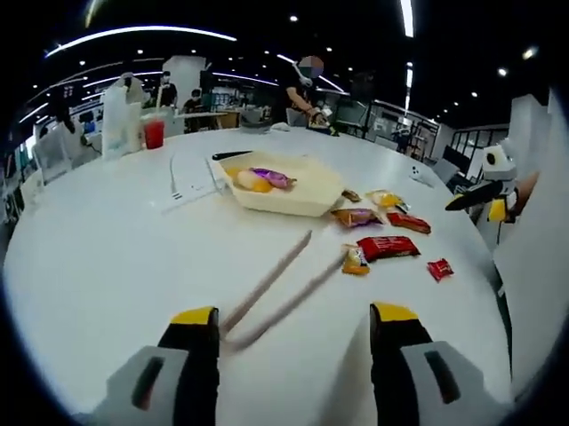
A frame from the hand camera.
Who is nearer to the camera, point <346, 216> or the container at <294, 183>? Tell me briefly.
Going with point <346, 216>.
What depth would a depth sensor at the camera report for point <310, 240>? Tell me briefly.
Somewhere near 21.3 cm.
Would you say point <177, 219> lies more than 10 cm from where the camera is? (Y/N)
Y
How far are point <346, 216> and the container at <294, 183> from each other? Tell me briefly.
About 12.2 cm.
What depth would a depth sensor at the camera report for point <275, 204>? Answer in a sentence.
It's 22.5 cm away.
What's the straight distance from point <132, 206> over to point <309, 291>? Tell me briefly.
Somewhere around 26.9 cm.
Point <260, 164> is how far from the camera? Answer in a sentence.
Its depth is about 35.9 cm.
